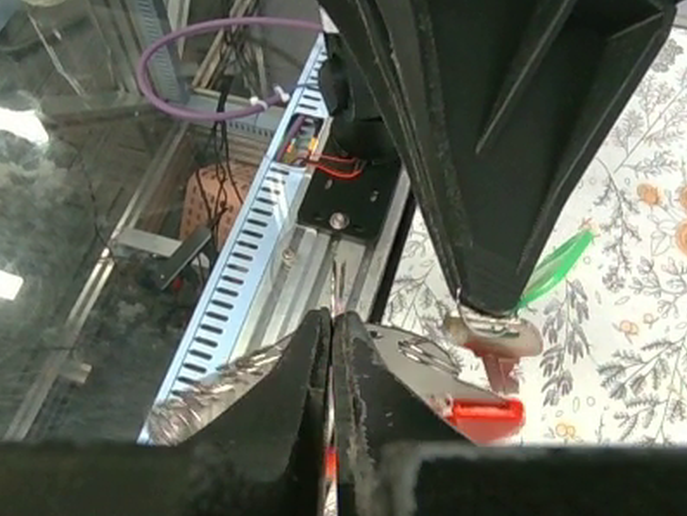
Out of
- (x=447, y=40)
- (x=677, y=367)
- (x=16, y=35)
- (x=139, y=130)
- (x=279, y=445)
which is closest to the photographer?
(x=279, y=445)

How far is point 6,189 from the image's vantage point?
0.579m

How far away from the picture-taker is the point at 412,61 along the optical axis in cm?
14.7

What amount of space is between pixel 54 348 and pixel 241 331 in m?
0.142

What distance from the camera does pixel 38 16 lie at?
677 millimetres

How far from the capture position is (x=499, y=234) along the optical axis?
15.5cm

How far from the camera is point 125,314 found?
0.527 meters

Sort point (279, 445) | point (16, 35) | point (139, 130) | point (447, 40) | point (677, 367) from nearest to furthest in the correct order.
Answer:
point (279, 445) → point (447, 40) → point (677, 367) → point (139, 130) → point (16, 35)

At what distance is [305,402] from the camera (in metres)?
0.094

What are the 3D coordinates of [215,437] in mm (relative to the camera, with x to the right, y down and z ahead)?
(-15, 21, 82)

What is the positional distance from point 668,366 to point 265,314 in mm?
307

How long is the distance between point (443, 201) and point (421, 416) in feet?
0.239

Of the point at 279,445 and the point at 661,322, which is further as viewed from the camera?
the point at 661,322

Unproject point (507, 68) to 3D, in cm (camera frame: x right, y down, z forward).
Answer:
(3.8, -4.3, 15.4)

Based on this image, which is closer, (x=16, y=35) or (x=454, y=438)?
(x=454, y=438)

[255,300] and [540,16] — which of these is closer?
[540,16]

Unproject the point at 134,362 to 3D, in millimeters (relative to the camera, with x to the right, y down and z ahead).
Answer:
(-157, 79, 509)

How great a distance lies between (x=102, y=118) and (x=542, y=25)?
1.777 ft

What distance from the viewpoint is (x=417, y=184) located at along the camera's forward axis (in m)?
0.161

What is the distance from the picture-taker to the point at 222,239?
0.559m

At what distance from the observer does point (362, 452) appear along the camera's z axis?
0.247 feet

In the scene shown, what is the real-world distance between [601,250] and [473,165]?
44.2 cm

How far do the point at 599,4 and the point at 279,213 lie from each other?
1.416 ft
